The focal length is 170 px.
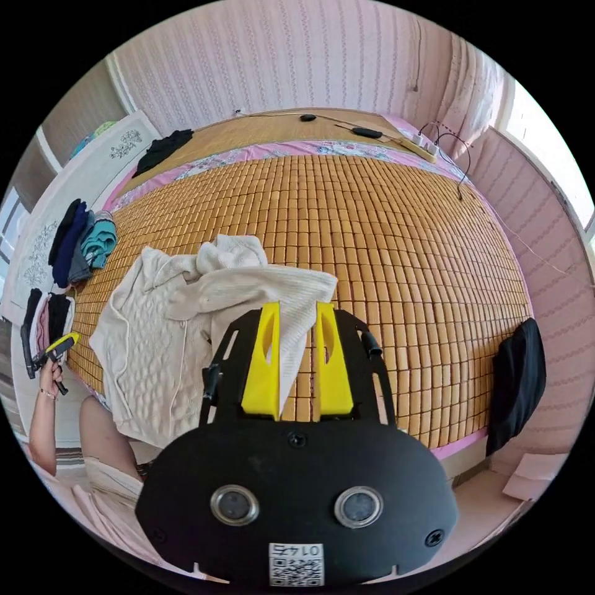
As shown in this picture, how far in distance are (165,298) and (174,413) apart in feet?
0.870

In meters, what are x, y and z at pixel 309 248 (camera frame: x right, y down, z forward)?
(0.023, -0.128, 0.383)

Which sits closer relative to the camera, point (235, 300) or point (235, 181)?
point (235, 300)

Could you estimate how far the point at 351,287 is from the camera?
0.342m

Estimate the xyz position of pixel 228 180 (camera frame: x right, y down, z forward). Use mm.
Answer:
(-259, -454, 511)

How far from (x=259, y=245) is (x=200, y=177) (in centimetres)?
55.6

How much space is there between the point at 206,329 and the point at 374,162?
0.807 metres

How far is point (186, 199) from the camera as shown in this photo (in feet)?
1.642

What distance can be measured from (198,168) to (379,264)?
0.899m

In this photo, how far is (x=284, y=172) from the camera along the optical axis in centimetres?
49.7

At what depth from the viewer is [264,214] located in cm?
42.5

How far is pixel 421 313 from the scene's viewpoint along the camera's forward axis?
312 mm

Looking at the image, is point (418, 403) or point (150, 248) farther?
point (150, 248)

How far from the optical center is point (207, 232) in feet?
1.395

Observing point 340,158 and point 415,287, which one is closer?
point 415,287

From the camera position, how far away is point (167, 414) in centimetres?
25.8

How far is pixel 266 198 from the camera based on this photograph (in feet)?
1.471

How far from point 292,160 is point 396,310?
0.632 m

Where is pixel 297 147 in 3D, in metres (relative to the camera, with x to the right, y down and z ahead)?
(-0.007, -0.679, 0.575)

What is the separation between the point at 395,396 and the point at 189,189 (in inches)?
36.09

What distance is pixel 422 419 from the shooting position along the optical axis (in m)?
0.244

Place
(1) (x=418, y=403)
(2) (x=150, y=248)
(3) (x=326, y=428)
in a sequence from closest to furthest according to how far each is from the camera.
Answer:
1. (3) (x=326, y=428)
2. (1) (x=418, y=403)
3. (2) (x=150, y=248)

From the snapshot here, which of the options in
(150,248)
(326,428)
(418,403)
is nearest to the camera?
(326,428)
